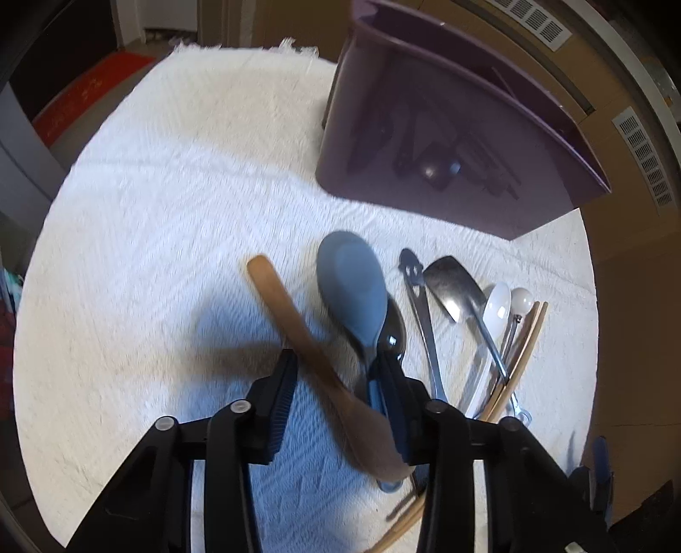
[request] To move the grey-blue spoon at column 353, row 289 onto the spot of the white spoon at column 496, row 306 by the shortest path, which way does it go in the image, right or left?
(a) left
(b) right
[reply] (b) right
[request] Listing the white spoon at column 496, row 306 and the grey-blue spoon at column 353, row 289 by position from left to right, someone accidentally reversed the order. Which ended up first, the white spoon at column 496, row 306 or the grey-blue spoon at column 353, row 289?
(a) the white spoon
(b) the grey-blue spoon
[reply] (a) the white spoon
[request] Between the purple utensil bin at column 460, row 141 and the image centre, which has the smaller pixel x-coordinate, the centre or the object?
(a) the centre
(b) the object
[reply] (a) the centre
